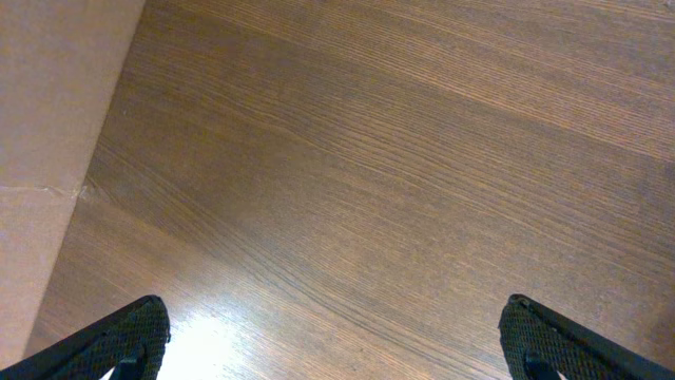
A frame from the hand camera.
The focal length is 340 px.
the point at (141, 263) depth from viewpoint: 45.1 centimetres.
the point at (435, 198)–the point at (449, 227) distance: 3.3 centimetres.
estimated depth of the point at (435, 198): 35.9 centimetres.
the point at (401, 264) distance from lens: 36.5 centimetres.
